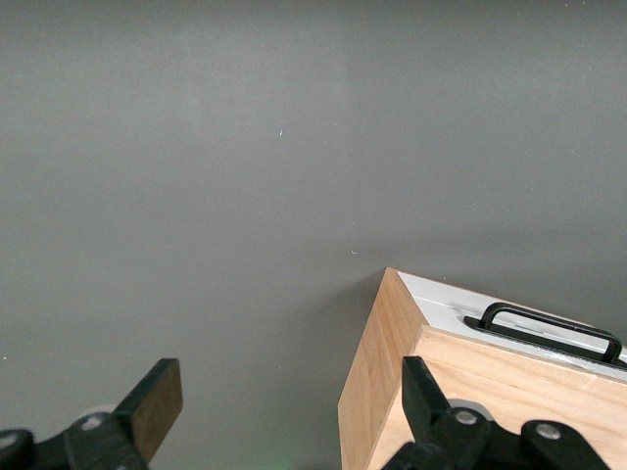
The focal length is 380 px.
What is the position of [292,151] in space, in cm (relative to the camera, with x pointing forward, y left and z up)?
(54.5, 3.5, 12.6)

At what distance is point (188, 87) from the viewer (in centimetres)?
52.7

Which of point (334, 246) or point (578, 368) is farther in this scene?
point (334, 246)

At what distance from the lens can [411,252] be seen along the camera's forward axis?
576 millimetres

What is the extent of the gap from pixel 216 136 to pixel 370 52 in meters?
0.24

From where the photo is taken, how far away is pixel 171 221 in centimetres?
57.0

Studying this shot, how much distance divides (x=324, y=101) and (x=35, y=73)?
15.90 inches

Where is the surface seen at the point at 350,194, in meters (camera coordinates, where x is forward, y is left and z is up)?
(0.558, -0.049, 0.066)

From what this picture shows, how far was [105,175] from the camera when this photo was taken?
55.5 centimetres

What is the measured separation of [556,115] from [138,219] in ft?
2.05

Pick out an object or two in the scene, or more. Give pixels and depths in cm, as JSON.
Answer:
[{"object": "handle", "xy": [549, 327], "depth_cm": 45.8}]

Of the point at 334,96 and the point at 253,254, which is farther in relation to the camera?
the point at 253,254

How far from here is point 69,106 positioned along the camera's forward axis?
533mm

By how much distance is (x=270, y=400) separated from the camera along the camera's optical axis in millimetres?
638

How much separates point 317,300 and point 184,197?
255mm

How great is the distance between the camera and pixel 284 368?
624 millimetres

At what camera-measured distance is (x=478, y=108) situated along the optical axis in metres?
0.53

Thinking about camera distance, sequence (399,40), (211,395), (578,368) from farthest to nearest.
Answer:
(211,395) → (399,40) → (578,368)
